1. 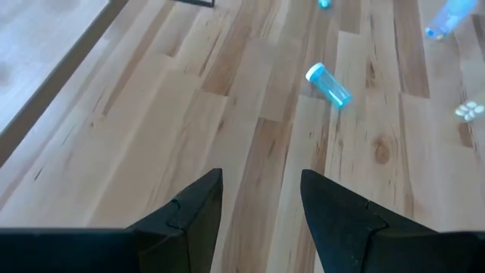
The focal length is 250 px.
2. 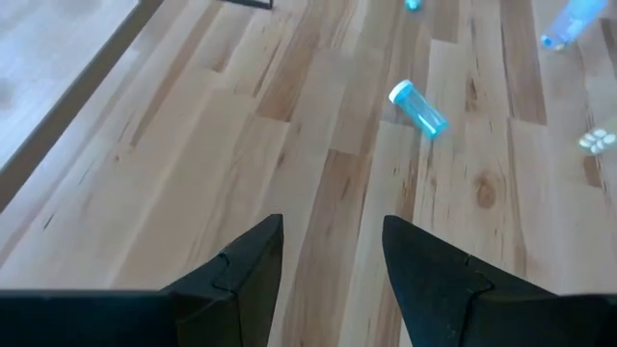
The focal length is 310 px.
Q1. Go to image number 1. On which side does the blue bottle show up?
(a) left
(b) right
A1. (b)

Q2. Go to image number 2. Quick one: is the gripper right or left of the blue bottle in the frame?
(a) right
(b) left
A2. (b)

